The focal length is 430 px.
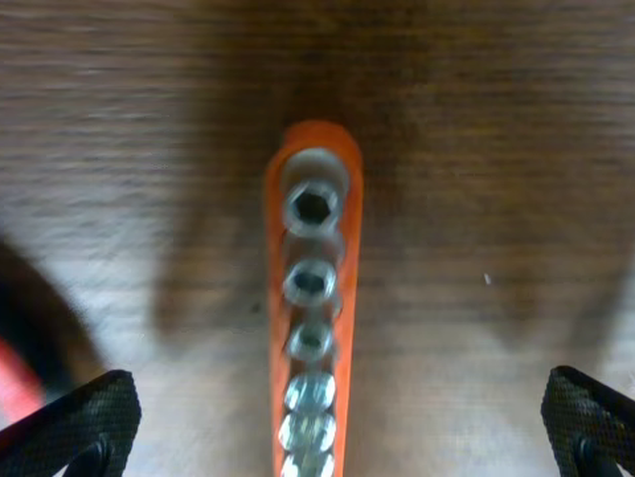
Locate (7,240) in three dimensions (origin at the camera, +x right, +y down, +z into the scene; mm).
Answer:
(-63, 0, 91)

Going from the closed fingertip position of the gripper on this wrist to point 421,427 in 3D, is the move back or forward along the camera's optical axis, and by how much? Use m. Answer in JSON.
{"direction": "forward", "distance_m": 0.018}

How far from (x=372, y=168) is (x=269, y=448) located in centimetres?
8.7

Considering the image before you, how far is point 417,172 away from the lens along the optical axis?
78 millimetres

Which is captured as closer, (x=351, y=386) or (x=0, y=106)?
(x=0, y=106)

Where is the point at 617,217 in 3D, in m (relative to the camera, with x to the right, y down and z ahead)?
(0.059, -0.004, 0.080)

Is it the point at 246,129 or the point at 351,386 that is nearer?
the point at 246,129

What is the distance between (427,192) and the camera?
8.0cm

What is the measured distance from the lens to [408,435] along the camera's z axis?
115 mm

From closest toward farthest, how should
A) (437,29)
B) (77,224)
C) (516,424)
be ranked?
(437,29)
(77,224)
(516,424)

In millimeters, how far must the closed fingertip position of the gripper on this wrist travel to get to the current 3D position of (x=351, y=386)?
13

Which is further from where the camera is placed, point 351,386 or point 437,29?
point 351,386

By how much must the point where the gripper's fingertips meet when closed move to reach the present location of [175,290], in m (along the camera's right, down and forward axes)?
(-0.036, -0.023, 0.000)

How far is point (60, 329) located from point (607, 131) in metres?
0.121

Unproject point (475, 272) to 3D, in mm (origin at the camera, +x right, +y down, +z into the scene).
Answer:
(33, 7, 88)

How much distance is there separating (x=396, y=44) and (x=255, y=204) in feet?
0.124

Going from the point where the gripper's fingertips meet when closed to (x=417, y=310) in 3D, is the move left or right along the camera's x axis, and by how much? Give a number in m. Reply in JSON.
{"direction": "right", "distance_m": 0.017}

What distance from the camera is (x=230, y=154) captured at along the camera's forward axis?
0.079 metres

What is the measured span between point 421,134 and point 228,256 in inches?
1.78

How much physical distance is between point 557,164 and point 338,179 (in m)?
0.042

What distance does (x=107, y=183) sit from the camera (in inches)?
3.28

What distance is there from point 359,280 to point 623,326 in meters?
0.062

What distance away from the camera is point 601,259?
0.278 ft

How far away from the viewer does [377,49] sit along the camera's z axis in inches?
2.69

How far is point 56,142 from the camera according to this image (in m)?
0.080

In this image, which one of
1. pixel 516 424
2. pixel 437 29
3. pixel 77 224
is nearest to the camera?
pixel 437 29

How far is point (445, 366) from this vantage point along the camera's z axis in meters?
0.102
